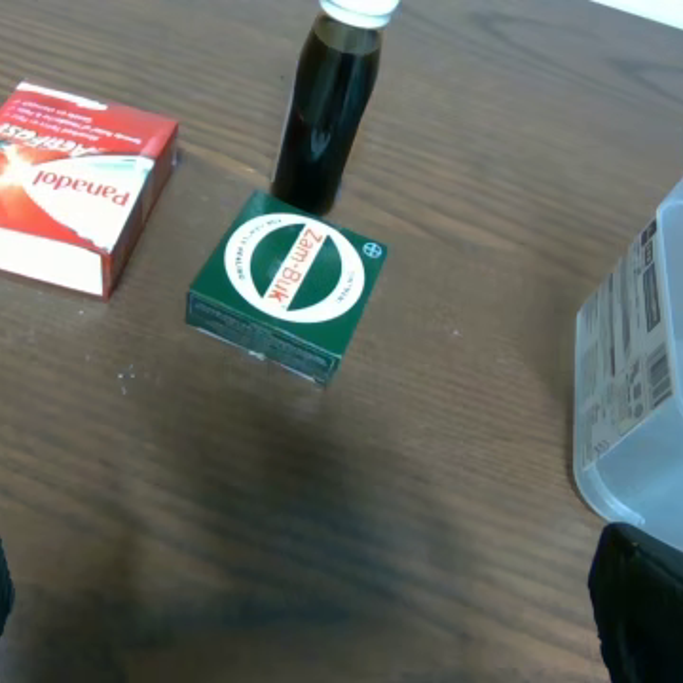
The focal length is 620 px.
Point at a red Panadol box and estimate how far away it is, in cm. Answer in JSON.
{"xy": [42, 198], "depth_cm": 23.4}
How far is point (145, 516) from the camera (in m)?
0.201
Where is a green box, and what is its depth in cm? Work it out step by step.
Location: (283, 285)
Endpoints: (213, 254), (359, 317)
Size in pixels = √((359 − 213)² + (317 − 254)²) = 159 px
Physical size ≈ 6.1 cm
Depth = focal length × physical size / size in pixels = 620 × 6.1 / 159 = 23.8 cm
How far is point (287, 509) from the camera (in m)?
0.212
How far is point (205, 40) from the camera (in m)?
0.367
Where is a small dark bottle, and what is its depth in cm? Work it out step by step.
Location: (338, 65)
Endpoints: (294, 89), (364, 109)
Size in pixels = √((364 − 294)² + (109 − 89)²) = 73 px
Physical size ≈ 2.9 cm
Depth = focal length × physical size / size in pixels = 620 × 2.9 / 73 = 24.6 cm
